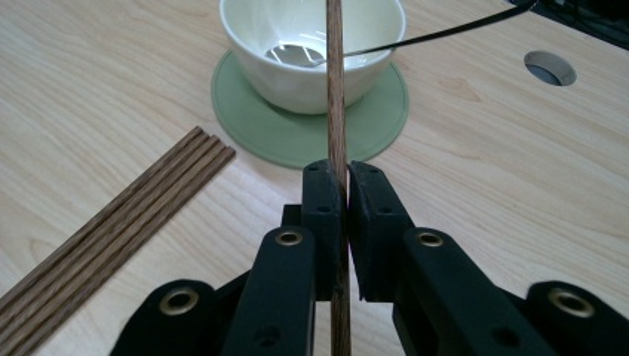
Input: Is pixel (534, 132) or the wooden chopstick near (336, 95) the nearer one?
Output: The wooden chopstick near (336, 95) is the nearer one.
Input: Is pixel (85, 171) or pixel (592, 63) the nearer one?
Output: Pixel (85, 171) is the nearer one.
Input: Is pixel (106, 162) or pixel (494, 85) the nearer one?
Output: Pixel (106, 162) is the nearer one.
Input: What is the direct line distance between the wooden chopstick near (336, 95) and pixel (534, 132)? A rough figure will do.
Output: About 23 cm, straight-line.
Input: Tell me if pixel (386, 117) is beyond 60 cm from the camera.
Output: No
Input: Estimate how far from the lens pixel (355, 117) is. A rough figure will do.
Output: Roughly 25 cm.
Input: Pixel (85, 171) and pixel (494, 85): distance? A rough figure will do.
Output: Straight line: 34 cm.
